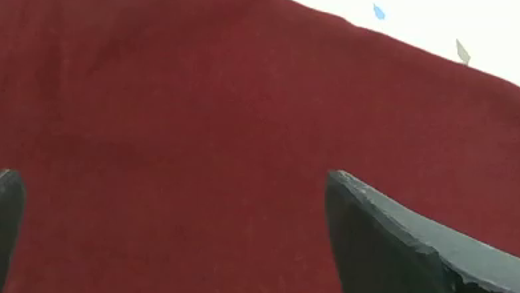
Let me know the depth of the maroon cloth seen at 172,105. Round it.
Roughly 24 cm from the viewpoint.

